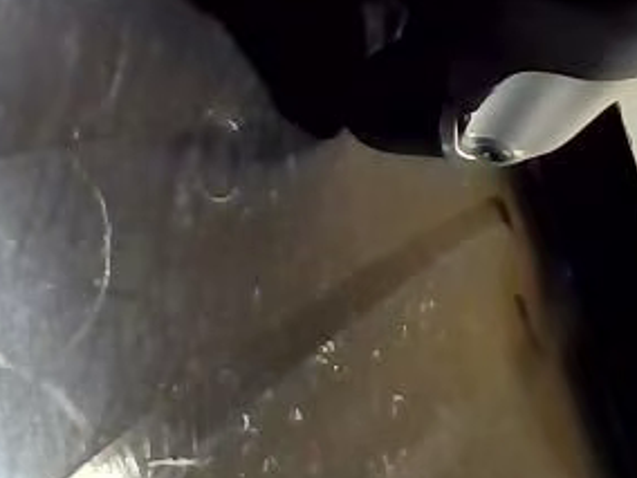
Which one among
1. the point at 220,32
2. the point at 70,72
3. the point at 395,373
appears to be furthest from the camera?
the point at 395,373

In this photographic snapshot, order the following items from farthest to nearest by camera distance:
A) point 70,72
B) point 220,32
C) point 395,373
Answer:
1. point 395,373
2. point 220,32
3. point 70,72

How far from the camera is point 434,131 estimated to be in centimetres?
12.2

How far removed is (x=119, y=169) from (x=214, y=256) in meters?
0.022

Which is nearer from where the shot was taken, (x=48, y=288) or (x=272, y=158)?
(x=48, y=288)

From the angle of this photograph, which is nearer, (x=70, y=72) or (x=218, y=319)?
(x=70, y=72)

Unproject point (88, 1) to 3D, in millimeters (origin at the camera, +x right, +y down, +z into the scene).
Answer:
(-28, -28, 76)

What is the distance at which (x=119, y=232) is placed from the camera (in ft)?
0.271

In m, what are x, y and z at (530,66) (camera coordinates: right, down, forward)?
(0.032, -0.027, 0.108)

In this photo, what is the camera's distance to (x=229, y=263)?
0.334ft

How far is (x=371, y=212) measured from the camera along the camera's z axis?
134mm

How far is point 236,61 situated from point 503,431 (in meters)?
0.116

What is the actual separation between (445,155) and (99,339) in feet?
0.233

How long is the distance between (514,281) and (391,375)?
5.0cm

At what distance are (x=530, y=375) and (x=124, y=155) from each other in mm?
134

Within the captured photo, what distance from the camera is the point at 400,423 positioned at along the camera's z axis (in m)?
0.146

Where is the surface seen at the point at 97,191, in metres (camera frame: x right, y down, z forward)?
(-0.027, -0.006, 0.079)

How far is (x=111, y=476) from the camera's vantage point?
0.089m

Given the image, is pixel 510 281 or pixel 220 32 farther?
pixel 510 281

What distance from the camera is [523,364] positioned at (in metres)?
0.181

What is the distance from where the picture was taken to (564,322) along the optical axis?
0.649 feet

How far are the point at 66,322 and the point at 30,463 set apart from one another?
17 millimetres

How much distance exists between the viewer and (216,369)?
0.106 meters
